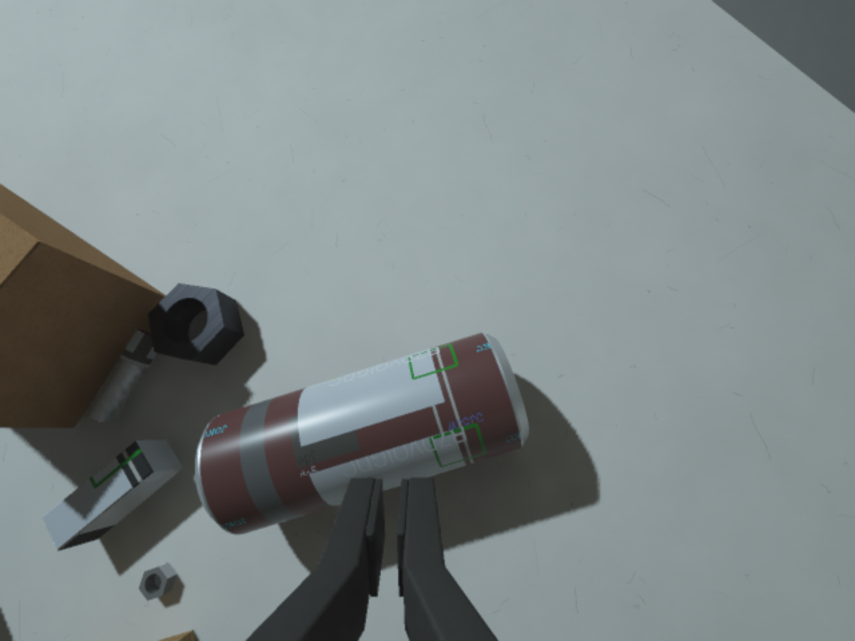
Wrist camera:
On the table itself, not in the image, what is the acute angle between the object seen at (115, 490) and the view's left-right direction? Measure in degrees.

~40 degrees.

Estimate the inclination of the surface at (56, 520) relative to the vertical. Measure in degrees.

~90 degrees.

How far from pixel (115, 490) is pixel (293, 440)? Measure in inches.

~4 inches.

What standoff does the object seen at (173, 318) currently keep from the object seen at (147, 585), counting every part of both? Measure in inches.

~4 inches.

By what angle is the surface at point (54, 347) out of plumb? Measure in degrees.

~0 degrees.

